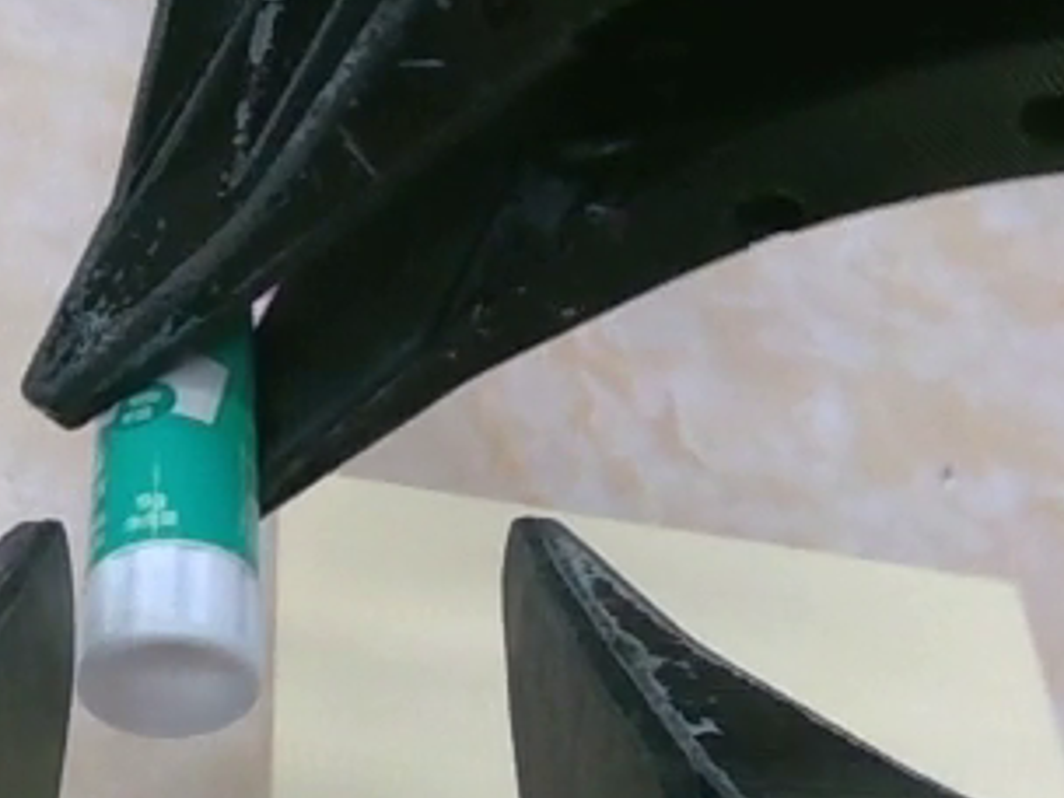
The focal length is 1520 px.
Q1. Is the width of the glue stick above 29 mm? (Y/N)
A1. N

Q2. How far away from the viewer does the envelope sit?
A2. Roughly 409 mm from the viewpoint.

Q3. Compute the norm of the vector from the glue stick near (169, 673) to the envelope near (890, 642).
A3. It's about 307 mm.

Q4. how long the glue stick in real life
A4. 41 mm end to end.

